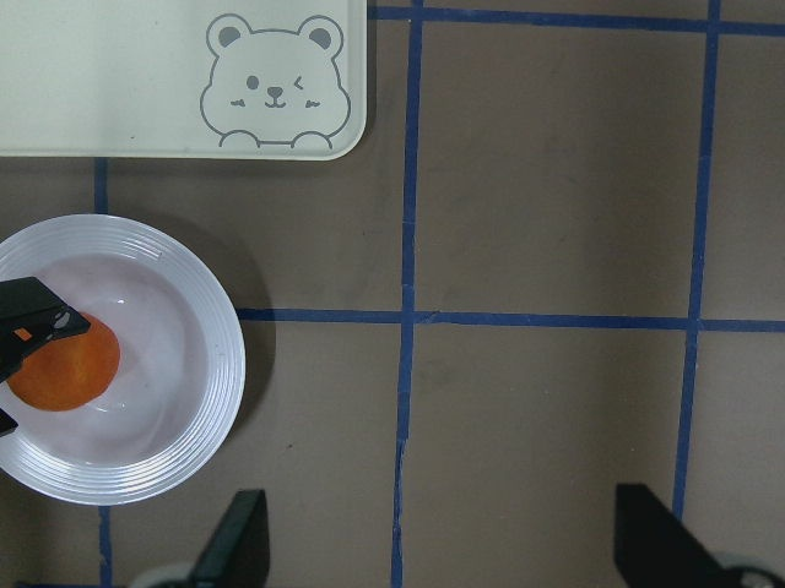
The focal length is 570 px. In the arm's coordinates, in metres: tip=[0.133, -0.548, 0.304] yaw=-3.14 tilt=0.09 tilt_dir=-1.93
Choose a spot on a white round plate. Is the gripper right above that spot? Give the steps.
White round plate: at (124, 447)
Spot straight below the gripper: (399, 354)
Offset right in the picture ~ -0.221 m
Offset up in the picture ~ -0.068 m
Picture right, in the arm's axes = (cos(yaw), sin(yaw)) = (cos(-3.14), sin(-3.14)) = (-1.000, -0.002)
Picture up, in the arm's axes = (-sin(yaw), cos(yaw)) = (0.002, -1.000)
Move = offset right * picture right + offset up * picture up = -0.221 * (-1.000, -0.002) + (-0.068) * (0.002, -1.000) = (0.221, 0.068) m
Goal = tip + move = (0.133, -0.548) + (0.221, 0.068) = (0.354, -0.480) m
Distance to move = sqrt(0.221**2 + 0.068**2) = 0.231 m
Lined up (within 0.02 m)? 0.231 >= 0.02, so no
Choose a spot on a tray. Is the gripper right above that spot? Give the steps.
Tray: at (107, 79)
Spot straight below the gripper: (399, 354)
Offset right in the picture ~ -0.222 m
Offset up in the picture ~ 0.221 m
Picture right, in the arm's axes = (cos(yaw), sin(yaw)) = (cos(-3.14), sin(-3.14)) = (-1.000, -0.002)
Picture up, in the arm's axes = (-sin(yaw), cos(yaw)) = (0.002, -1.000)
Move = offset right * picture right + offset up * picture up = -0.222 * (-1.000, -0.002) + 0.221 * (0.002, -1.000) = (0.222, -0.221) m
Goal = tip + move = (0.133, -0.548) + (0.222, -0.221) = (0.355, -0.769) m
Distance to move = sqrt(0.222**2 + (-0.221)**2) = 0.313 m
Lined up (within 0.02 m)? 0.313 >= 0.02, so no
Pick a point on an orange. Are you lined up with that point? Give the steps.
Orange: at (69, 373)
Spot straight below the gripper: (399, 354)
Offset right in the picture ~ -0.233 m
Offset up in the picture ~ 0.001 m
Picture right, in the arm's axes = (cos(yaw), sin(yaw)) = (cos(-3.14), sin(-3.14)) = (-1.000, -0.002)
Picture up, in the arm's axes = (-sin(yaw), cos(yaw)) = (0.002, -1.000)
Move = offset right * picture right + offset up * picture up = -0.233 * (-1.000, -0.002) + 0.001 * (0.002, -1.000) = (0.233, -0.001) m
Goal = tip + move = (0.133, -0.548) + (0.233, -0.001) = (0.366, -0.549) m
Distance to move = sqrt(0.233**2 + (-0.001)**2) = 0.233 m
Lined up (within 0.02 m)? 0.233 >= 0.02, so no
